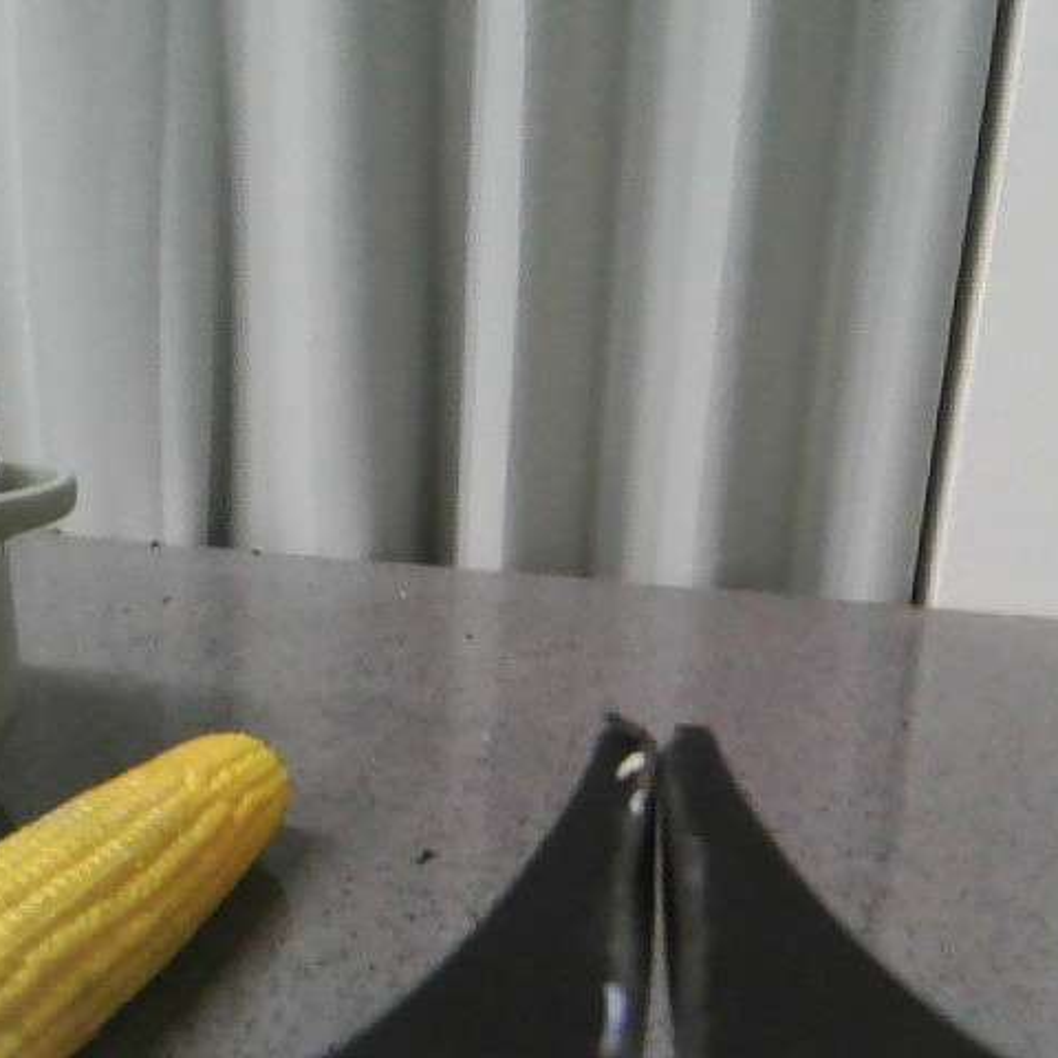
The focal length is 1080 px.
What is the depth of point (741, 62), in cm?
63.9
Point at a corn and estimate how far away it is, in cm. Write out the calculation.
Position in the image: (80, 904)
Endpoints: (54, 810), (155, 970)
Apparent size = sqrt((155 - 54)^2 + (970 - 810)^2) = 189 px
Physical size ≈ 4.8 cm
Depth = focal length * physical size / apparent size = 1080 * 4.8 / 189 = 27.4 cm
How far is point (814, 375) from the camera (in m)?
0.712
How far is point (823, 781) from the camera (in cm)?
44.8
